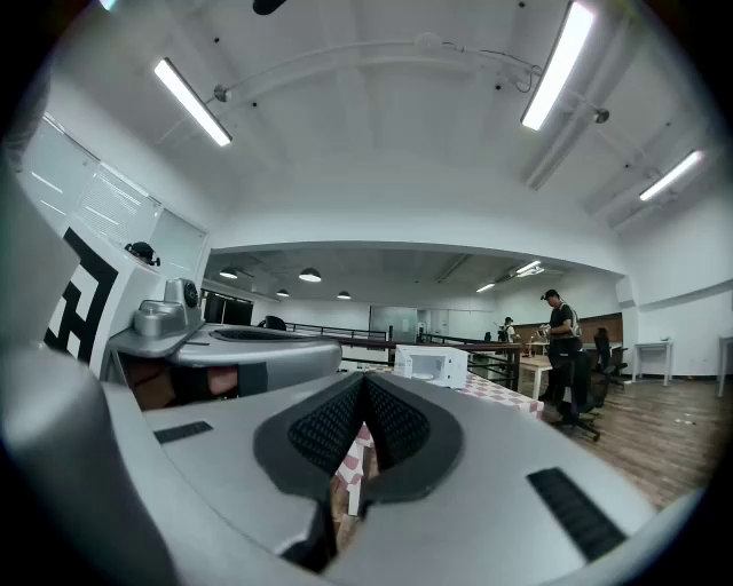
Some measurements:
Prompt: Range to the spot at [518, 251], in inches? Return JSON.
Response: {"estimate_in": 71.5}

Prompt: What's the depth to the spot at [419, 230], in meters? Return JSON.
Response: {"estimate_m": 2.025}

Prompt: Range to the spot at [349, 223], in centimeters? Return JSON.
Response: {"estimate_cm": 215.7}

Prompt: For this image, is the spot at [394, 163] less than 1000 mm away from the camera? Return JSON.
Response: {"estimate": false}

